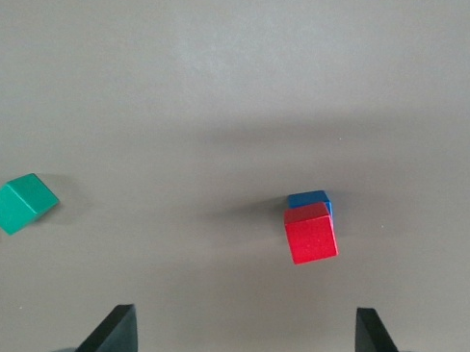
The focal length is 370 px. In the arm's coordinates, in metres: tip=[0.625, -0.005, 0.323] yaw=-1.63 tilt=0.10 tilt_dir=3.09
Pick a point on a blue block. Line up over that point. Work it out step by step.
Blue block: pixel (307, 200)
Going straight down, the gripper lands at: (262, 172)
Gap right in the image ≈ 0.055 m
Gap up in the image ≈ -0.031 m
Image right, in the arm's axes = (cos(yaw), sin(yaw)) = (cos(-1.63), sin(-1.63)) = (-0.059, -0.998)
Image up, in the arm's axes = (-sin(yaw), cos(yaw)) = (0.998, -0.059)
Move = gap right × image right + gap up × image up = 0.055 × (-0.059, -0.998) + (-0.031) × (0.998, -0.059) = (-0.034, -0.053) m
New position = tip + move = (0.625, -0.005) + (-0.034, -0.053) = (0.591, -0.058) m
Length of the move = √((-0.034)² + (-0.053)²) = 0.063 m
Lined up before the move (within 0.02 m)? 0.063 ≥ 0.02, so no
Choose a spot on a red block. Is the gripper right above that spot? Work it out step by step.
Red block: pixel (310, 234)
Going straight down, the gripper lands at: (262, 172)
Gap right in the image ≈ 0.052 m
Gap up in the image ≈ -0.049 m
Image right, in the arm's axes = (cos(yaw), sin(yaw)) = (cos(-1.63), sin(-1.63)) = (-0.059, -0.998)
Image up, in the arm's axes = (-sin(yaw), cos(yaw)) = (0.998, -0.059)
Move = gap right × image right + gap up × image up = 0.052 × (-0.059, -0.998) + (-0.049) × (0.998, -0.059) = (-0.052, -0.049) m
New position = tip + move = (0.625, -0.005) + (-0.052, -0.049) = (0.573, -0.054) m
Length of the move = √((-0.052)² + (-0.049)²) = 0.071 m
Lined up (within 0.02 m)? 0.071 ≥ 0.02, so no
